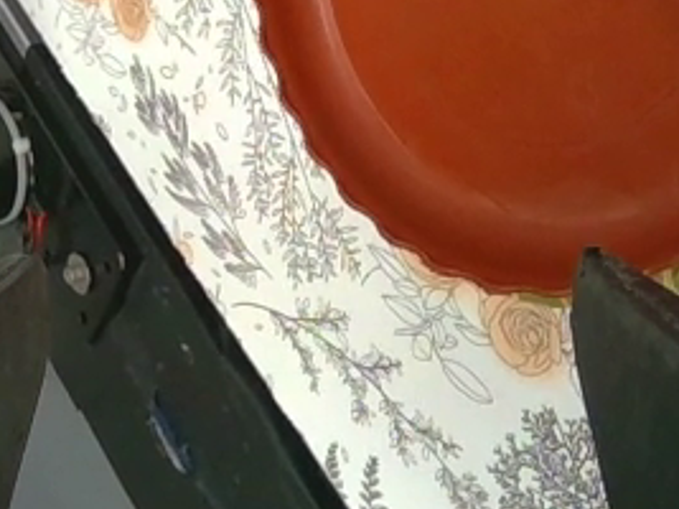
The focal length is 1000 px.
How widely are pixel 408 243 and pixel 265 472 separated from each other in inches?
6.76

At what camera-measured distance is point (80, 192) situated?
458 mm

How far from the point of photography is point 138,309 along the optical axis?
1.495 ft

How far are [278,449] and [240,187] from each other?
10.5 centimetres

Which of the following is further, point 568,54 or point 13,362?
point 568,54

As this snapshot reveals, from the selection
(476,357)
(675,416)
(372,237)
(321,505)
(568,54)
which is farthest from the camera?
(321,505)

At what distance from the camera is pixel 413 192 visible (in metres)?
0.279

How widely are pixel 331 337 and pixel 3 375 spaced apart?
0.766ft

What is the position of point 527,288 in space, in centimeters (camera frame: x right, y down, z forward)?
(4.5, 0.8, 24.4)

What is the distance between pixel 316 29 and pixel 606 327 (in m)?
0.181

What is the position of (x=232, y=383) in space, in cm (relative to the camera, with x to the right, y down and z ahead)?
(-4.4, 5.2, 41.6)

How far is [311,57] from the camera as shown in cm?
29.3

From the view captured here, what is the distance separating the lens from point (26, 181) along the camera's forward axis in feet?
1.550

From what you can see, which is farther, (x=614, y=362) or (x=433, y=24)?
(x=433, y=24)

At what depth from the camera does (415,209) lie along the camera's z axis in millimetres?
276

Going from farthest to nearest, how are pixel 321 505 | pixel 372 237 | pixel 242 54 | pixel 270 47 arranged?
pixel 321 505 → pixel 242 54 → pixel 372 237 → pixel 270 47

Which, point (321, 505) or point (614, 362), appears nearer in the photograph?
point (614, 362)

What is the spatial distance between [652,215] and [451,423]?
11.7 cm

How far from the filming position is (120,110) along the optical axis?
0.426m

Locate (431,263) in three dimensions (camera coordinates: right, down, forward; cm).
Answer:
(2.4, 0.2, 26.4)

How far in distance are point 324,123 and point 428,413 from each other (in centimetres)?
10.3

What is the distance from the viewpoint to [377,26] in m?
0.281

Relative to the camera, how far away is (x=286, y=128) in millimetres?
351
